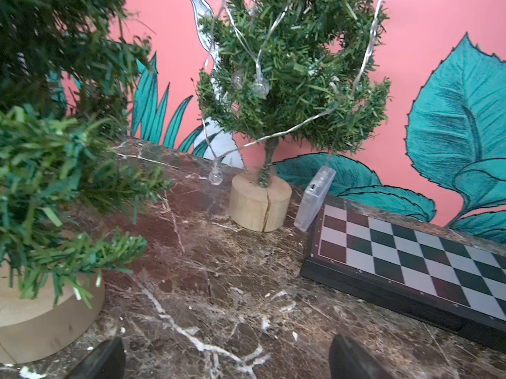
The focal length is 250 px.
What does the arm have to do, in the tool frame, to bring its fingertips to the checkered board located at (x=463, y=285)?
Right by 280 millimeters, down by 120 millimeters, forward by 167 millimeters.
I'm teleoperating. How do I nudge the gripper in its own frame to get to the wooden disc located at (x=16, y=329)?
Left by 154 millimeters, down by 71 millimeters, forward by 66 millimeters.
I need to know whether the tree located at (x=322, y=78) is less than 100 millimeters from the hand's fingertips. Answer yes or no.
No.
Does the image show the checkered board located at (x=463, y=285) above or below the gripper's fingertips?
Above.
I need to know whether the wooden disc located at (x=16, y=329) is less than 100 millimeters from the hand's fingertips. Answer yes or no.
No.
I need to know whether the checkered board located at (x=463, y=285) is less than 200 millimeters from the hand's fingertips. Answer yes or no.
No.
